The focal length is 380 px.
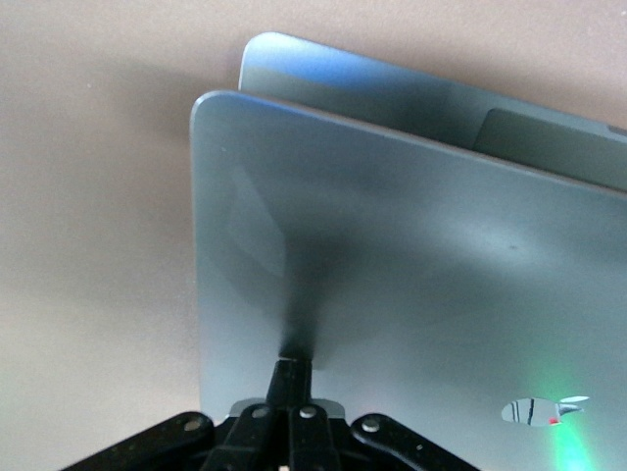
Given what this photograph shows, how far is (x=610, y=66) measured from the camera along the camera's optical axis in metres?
0.126

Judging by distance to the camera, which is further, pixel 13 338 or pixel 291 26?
pixel 13 338

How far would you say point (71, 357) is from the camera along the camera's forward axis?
219 millimetres

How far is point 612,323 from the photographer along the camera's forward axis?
0.146 m

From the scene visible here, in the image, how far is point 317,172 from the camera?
11.7cm

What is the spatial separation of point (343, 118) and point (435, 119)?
0.136ft

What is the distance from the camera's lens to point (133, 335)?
0.206 metres

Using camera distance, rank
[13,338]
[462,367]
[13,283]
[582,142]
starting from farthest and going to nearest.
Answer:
[13,338], [13,283], [462,367], [582,142]

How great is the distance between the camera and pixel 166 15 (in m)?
0.125

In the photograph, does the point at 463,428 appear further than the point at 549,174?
Yes

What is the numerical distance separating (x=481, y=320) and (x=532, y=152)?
6.6 cm

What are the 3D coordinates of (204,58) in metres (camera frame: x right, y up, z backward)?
(-0.039, 0.063, -0.131)

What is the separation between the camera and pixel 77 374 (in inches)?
8.93

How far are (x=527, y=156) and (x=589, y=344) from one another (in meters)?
0.082

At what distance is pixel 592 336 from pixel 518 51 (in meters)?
0.113

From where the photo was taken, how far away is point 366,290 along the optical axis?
0.142 meters

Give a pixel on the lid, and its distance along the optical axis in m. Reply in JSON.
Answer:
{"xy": [392, 275], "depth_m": 0.137}

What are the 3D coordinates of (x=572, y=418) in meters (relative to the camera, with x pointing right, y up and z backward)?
(0.125, -0.087, -0.184)
